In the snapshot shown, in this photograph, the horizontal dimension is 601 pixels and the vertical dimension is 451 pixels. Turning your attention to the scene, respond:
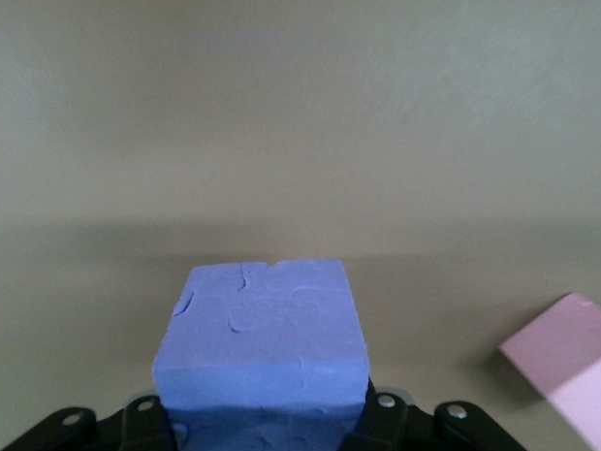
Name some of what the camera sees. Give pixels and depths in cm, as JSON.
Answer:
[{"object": "purple block", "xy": [262, 341], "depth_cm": 11.3}]

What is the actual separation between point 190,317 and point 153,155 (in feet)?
0.547

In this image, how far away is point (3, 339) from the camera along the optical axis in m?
0.290

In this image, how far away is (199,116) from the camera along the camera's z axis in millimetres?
250

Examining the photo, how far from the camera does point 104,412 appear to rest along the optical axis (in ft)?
0.981

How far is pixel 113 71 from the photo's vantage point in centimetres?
24.7

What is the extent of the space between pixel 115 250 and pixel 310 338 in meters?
0.209

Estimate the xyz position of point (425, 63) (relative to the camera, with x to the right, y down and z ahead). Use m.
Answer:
(0.080, -0.104, 0.239)

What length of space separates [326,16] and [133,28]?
0.409 ft

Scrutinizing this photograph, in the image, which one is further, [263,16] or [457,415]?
[263,16]

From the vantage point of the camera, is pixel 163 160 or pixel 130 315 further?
pixel 130 315

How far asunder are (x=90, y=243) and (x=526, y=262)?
0.312 meters

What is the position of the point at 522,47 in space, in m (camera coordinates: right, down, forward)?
(0.140, -0.112, 0.235)

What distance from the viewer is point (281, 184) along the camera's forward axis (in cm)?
25.6

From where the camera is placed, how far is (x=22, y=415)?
0.303 meters

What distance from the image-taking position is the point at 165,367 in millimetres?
105

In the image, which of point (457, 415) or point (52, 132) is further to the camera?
point (52, 132)

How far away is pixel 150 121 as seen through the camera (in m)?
0.252
